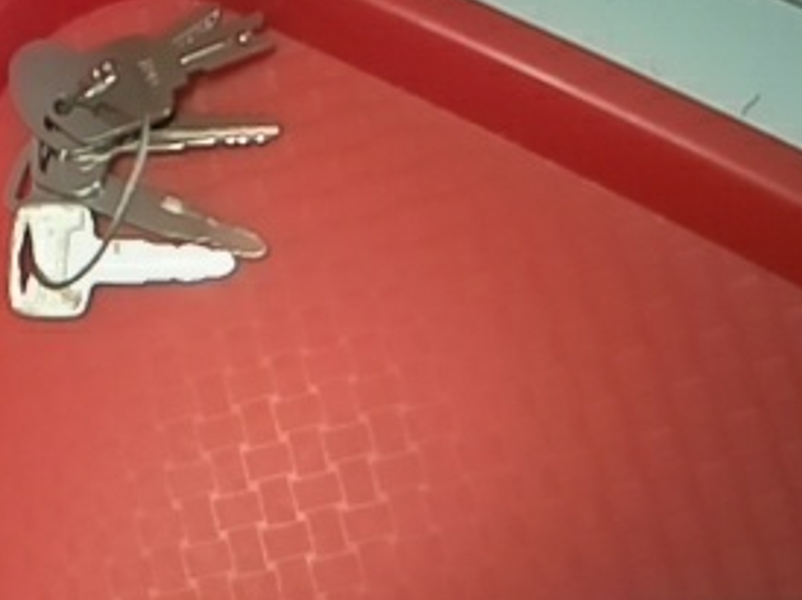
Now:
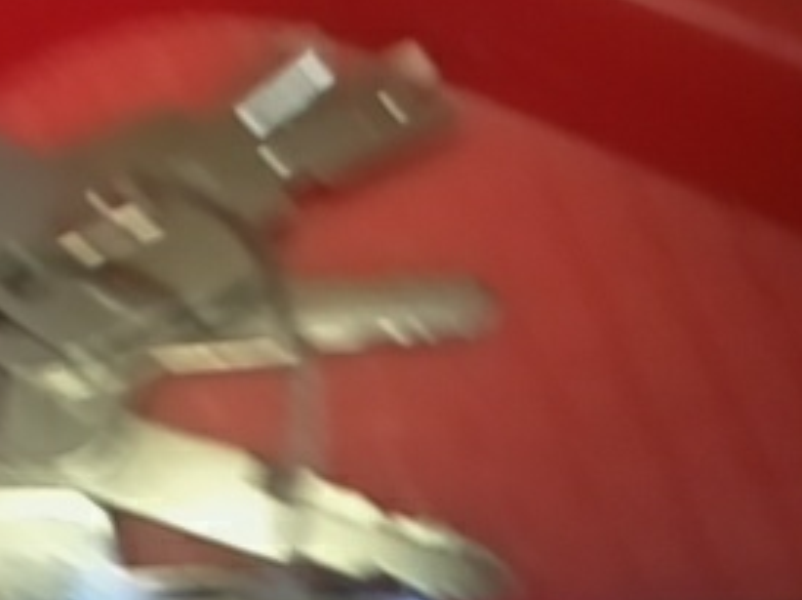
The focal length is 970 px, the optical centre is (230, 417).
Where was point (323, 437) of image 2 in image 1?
[195, 189]
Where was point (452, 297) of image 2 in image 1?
[260, 126]
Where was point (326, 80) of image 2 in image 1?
[214, 22]
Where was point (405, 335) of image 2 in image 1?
[234, 141]
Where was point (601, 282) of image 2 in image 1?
[333, 123]
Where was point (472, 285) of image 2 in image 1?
[270, 121]
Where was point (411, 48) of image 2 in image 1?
[258, 13]
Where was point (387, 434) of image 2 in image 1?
[224, 188]
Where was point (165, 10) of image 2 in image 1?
out of view
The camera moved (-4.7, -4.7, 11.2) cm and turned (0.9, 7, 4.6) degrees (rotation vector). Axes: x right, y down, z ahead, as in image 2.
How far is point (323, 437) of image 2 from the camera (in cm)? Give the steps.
Same point in image 1: (195, 189)
Lens distortion: small
Corrected for the turn = (195, 189) rotated by (-0.9, -7, -4.6) degrees = (58, 211)
Parallax in x = 58 - 323 = -265 px
Pixels from centre = 58 - 230 = -172 px
Depth = (focal length · move right - pixels from centre · move ahead) / parallax = (970 · (-4.7) - (-172) · 11.2) / (-265) = (-4559 - (-1926.4)) / (-265) = -2632.6 / (-265) = 9.9 cm
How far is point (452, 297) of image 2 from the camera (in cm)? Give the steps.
Same point in image 1: (260, 126)
Lens distortion: small
Corrected for the turn = (260, 126) rotated by (-0.9, -7, -4.6) degrees = (119, 144)
Parallax in x = 119 - 452 = -333 px
Pixels from centre = 119 - 230 = -111 px
Depth = (focal length · move right - pixels from centre · move ahead) / parallax = (970 · (-4.7) - (-111) · 11.2) / (-333) = (-4559 - (-1243.2)) / (-333) = -3315.8 / (-333) = 10.0 cm
